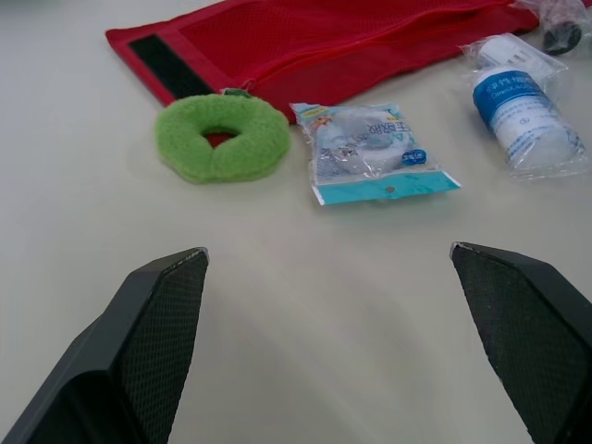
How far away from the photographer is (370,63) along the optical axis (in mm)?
266

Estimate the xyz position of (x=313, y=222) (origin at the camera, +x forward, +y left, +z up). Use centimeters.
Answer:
(17.8, -0.8, 0.0)

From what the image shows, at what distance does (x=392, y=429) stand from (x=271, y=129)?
151 mm

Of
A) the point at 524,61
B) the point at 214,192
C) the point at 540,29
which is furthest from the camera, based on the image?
the point at 540,29

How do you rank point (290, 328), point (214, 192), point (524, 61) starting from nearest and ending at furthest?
point (290, 328), point (214, 192), point (524, 61)

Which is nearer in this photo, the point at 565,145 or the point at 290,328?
the point at 290,328

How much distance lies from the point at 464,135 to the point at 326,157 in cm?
9.9

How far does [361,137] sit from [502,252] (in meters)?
0.143

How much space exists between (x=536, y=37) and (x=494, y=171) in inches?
8.05

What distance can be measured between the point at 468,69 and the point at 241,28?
0.185 m

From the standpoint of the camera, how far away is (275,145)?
19.8 centimetres

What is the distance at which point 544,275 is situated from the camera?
0.071 metres

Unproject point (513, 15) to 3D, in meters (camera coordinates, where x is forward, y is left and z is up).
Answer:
(0.336, -0.204, 0.196)

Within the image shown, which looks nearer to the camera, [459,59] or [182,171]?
[182,171]

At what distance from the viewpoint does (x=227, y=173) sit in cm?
18.3

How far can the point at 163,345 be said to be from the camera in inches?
2.74

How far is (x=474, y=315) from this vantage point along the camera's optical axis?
0.092m

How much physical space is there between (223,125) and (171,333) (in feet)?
0.500

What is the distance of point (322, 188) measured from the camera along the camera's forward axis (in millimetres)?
186

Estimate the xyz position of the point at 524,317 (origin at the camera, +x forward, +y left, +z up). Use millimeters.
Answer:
(71, -45, -19)

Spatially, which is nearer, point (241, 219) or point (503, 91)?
point (241, 219)

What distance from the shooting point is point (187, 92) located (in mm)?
230

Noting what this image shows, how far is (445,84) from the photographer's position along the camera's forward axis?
0.888ft
